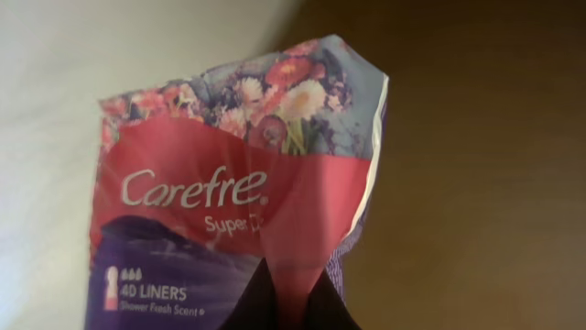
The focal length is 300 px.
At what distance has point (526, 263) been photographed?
215 mm

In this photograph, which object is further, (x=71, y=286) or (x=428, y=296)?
(x=71, y=286)

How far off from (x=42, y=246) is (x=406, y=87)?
0.41 meters

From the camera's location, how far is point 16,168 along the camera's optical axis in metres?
0.27

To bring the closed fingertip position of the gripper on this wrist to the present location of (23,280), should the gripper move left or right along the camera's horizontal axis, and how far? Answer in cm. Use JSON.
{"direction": "left", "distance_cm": 28.3}

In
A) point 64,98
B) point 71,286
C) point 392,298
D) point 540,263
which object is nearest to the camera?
point 540,263

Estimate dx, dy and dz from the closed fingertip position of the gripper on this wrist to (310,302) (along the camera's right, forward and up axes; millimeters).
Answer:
(5, -28, 4)

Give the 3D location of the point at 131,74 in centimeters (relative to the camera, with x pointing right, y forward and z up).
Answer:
(-15.9, 29.5, 8.9)

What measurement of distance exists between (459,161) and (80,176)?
0.37 meters

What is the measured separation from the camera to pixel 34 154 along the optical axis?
0.888 ft

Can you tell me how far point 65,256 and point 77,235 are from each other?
2.9cm

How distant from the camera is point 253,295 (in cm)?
6.8

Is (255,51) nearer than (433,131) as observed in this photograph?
No

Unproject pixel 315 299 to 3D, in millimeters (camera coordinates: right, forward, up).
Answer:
(6, 67, -31)

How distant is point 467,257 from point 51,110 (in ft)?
1.25

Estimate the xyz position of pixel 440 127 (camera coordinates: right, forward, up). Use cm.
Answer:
(13.9, 27.3, 3.3)

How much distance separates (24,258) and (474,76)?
48.0cm

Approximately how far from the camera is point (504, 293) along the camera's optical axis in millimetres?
216

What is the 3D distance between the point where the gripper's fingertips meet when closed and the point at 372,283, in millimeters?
194

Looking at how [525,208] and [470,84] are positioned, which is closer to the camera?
[525,208]

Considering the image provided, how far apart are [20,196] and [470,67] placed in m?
0.44

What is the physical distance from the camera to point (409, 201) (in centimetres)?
26.6

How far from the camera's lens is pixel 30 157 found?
27.0 cm

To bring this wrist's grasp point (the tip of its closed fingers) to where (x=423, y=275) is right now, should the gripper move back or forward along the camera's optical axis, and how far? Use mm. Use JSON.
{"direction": "forward", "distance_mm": 150}

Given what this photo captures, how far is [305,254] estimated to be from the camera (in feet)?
0.26

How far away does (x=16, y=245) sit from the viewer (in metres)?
0.29

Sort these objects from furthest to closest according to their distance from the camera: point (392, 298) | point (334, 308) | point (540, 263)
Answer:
point (392, 298), point (540, 263), point (334, 308)
